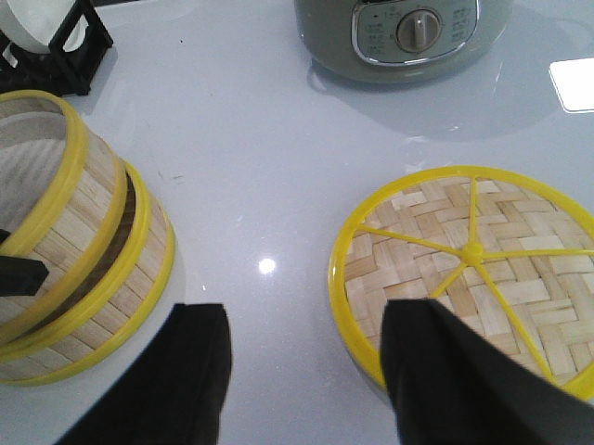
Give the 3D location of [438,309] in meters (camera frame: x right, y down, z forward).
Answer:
(0.031, 0.021, 0.099)

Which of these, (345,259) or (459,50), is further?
(459,50)

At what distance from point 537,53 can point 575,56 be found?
38 mm

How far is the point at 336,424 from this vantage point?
0.330m

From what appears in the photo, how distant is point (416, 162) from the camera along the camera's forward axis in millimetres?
459

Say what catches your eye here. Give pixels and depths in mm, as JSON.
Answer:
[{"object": "baskets", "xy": [83, 269], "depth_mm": 332}]

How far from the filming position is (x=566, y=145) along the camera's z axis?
1.440 ft

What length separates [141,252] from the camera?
0.384 meters

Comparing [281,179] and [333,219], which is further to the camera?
[281,179]

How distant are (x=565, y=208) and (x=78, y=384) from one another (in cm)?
42.6

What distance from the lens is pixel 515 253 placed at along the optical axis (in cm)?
34.3

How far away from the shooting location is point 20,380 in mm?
368

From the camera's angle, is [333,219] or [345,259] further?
[333,219]

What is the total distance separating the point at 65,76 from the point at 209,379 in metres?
0.633

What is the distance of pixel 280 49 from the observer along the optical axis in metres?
0.610

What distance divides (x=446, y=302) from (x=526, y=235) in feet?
0.285

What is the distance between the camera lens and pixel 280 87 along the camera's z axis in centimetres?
56.5

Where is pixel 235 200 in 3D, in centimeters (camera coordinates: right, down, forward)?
(-6.1, -1.1, 47.1)
